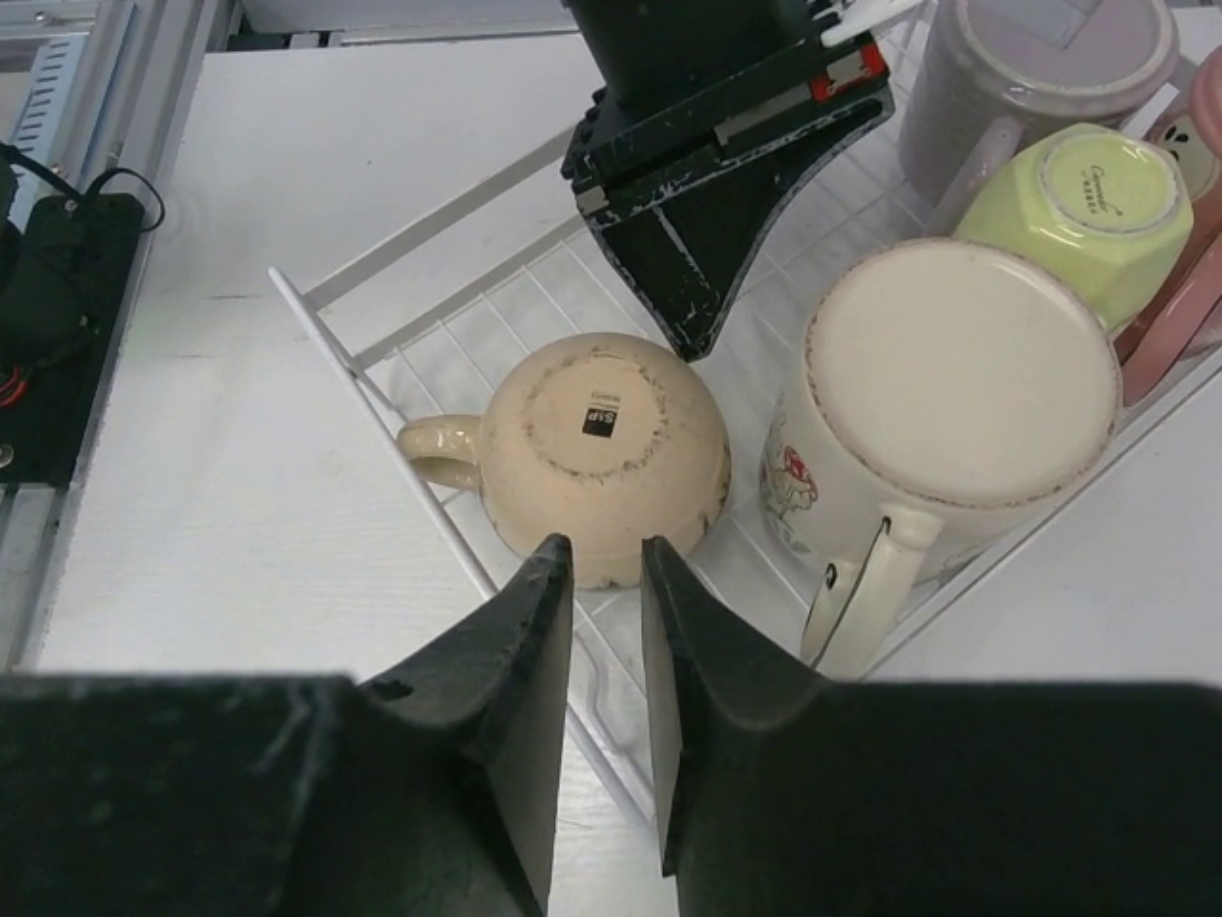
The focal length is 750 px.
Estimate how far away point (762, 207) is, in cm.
24.2
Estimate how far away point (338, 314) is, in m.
0.44
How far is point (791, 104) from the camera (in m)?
0.21
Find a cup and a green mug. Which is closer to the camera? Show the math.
Cup: pixel (948, 405), depth ≈ 23.5 cm
Green mug: pixel (1093, 205), depth ≈ 26.0 cm
Comparison: 23.5 < 26.0
Answer: cup
